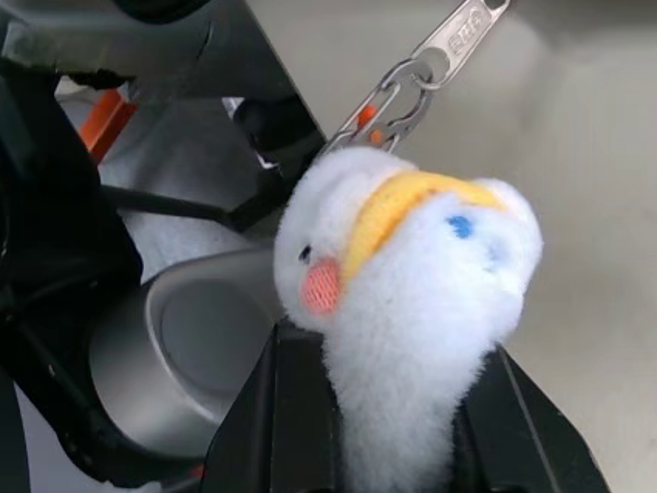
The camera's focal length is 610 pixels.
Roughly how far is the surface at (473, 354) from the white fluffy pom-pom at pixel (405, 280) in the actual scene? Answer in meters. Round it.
Close to 0.01 m.

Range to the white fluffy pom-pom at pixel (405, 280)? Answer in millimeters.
Approximately 67 mm.

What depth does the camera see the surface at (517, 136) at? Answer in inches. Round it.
It's about 6 in away.

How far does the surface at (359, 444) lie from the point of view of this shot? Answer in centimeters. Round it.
Roughly 7 cm from the viewpoint.

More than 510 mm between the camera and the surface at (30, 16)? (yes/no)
no

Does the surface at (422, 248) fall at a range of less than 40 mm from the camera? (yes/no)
no

